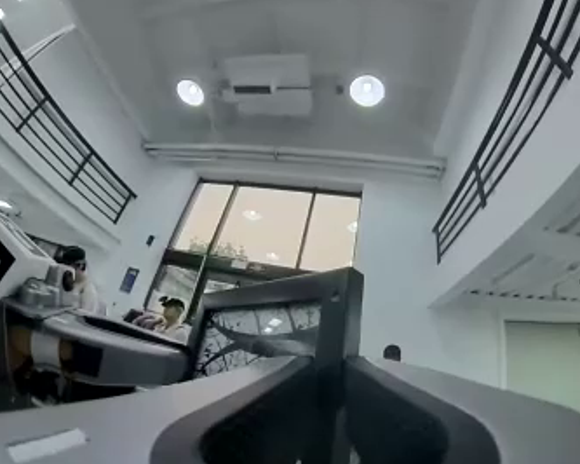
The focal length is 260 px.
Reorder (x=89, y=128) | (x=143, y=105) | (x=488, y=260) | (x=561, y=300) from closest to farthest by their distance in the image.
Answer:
(x=488, y=260), (x=561, y=300), (x=89, y=128), (x=143, y=105)

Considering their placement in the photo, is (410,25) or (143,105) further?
(143,105)

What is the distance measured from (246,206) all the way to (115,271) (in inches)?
105.76

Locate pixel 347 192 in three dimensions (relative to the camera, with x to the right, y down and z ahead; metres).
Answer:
(1.071, -0.738, 4.819)

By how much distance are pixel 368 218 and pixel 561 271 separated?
2.910 metres

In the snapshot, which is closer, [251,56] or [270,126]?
[251,56]

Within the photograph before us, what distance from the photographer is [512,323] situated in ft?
9.981

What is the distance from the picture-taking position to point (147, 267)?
4.485 m

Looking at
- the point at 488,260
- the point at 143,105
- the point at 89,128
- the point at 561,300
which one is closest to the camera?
the point at 488,260

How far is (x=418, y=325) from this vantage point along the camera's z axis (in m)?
3.305

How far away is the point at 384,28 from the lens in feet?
10.062

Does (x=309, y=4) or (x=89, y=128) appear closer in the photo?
(x=309, y=4)

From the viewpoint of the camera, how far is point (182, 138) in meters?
5.315

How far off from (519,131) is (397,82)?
2.595m

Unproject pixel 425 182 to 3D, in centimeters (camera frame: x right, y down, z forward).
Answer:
(244.9, -90.5, 432.2)

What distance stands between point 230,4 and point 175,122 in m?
2.876

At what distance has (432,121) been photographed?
13.153ft

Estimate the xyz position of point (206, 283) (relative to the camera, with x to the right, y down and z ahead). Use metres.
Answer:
(-1.434, 0.874, 4.447)

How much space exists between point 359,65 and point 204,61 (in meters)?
2.705

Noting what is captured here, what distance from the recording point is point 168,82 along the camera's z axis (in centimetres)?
462.3

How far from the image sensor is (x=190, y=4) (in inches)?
130.66

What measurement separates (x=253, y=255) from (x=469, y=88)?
13.834 feet

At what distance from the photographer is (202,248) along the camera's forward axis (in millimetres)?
4789
